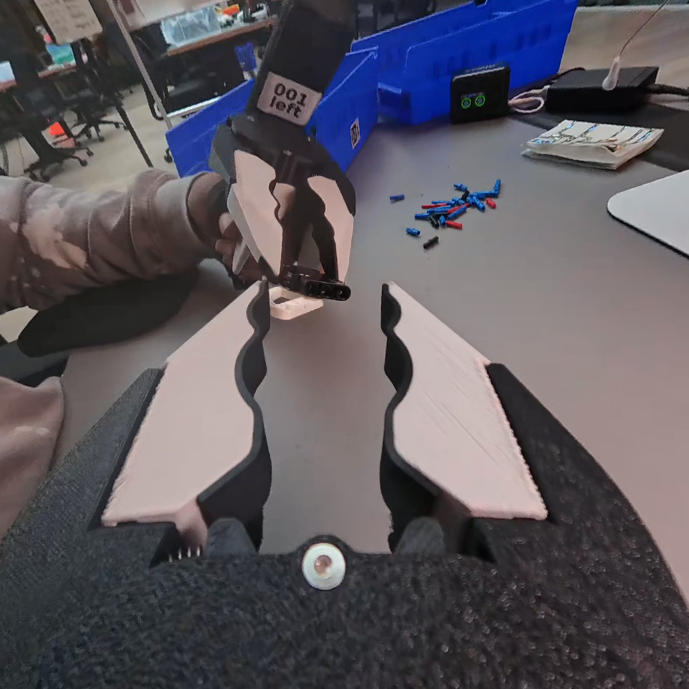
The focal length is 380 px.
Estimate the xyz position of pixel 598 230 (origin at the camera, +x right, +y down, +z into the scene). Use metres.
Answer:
(0.205, -0.093, 0.312)

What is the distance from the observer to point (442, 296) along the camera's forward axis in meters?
0.295

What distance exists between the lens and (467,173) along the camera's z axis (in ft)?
1.406

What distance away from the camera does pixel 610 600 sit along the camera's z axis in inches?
2.20

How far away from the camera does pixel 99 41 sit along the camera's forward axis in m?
3.420

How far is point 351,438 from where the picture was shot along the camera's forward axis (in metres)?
0.228

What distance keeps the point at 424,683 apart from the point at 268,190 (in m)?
0.217

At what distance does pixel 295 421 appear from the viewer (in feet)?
0.801

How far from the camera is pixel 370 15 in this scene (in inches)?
110.70

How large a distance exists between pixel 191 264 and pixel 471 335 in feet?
0.886

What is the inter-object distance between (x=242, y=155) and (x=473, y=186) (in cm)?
27.8

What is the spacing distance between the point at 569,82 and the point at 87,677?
2.174ft

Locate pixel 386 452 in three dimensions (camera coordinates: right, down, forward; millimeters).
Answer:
(8, 21, 76)

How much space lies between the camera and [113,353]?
0.332m

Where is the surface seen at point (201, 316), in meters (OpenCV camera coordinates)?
(-0.133, -0.027, 0.345)

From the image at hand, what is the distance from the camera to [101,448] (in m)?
0.072

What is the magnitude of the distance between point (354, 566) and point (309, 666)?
0.47 inches

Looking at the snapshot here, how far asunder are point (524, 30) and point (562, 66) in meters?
2.956
